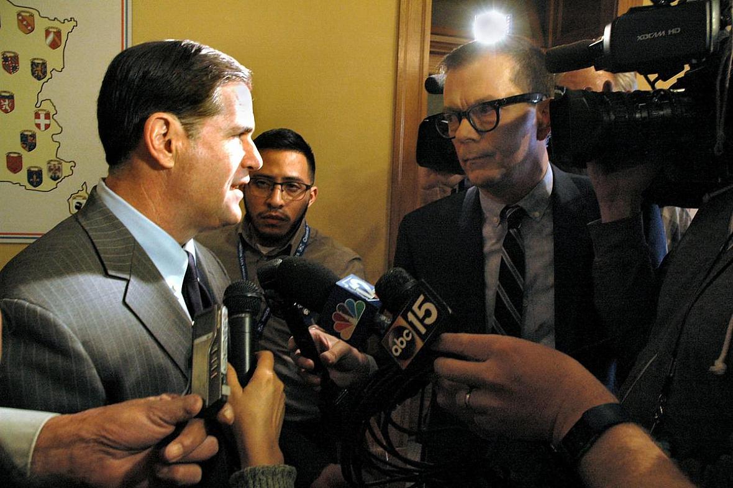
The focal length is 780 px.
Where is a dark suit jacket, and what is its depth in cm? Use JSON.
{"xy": [463, 288], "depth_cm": 124.5}
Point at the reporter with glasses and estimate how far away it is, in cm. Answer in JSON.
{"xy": [276, 240], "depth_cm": 169.3}
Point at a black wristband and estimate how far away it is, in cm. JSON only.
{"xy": [589, 431], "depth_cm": 72.7}
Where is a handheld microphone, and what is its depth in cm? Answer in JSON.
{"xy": [333, 300], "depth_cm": 94.3}
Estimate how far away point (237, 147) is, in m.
1.102
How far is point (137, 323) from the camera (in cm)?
95.3
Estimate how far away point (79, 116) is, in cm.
168.7
